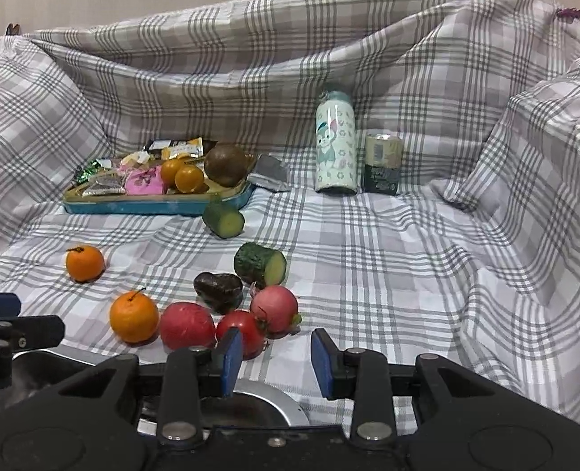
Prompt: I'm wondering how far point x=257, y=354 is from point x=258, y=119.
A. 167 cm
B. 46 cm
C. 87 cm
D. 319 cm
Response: B. 46 cm

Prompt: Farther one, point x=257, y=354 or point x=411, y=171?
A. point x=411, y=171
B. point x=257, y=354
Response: A. point x=411, y=171

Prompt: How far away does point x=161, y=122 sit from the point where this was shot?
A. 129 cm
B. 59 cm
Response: B. 59 cm

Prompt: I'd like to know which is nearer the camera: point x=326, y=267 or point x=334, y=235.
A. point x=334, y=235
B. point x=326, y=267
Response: B. point x=326, y=267

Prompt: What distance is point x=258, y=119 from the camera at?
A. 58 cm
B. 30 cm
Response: A. 58 cm

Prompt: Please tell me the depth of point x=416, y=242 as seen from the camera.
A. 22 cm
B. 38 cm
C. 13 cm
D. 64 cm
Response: B. 38 cm

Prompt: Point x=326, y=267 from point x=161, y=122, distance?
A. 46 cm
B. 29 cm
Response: A. 46 cm

